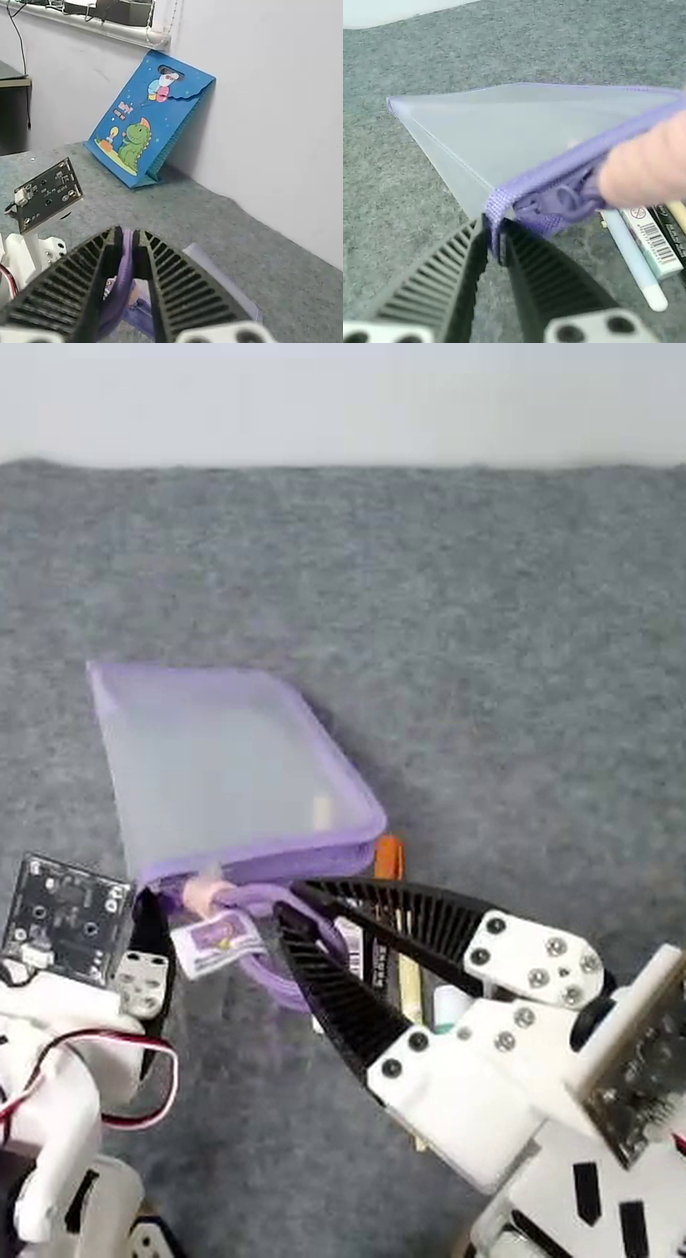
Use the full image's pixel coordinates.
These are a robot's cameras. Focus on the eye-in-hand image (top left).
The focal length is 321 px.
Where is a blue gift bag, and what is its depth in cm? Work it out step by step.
Position in the image: (149, 122)
Edge pixels: (114, 174), (179, 61)
Apparent span = sqrt((179 - 114)^2 + (174 - 61)^2) = 130 px
True span ≈ 28.9 cm
Distance = focal length * true span / apparent span = 321 * 28.9 / 130 = 71.4 cm
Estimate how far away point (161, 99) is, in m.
0.704
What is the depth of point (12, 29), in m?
1.430
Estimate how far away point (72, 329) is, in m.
0.077
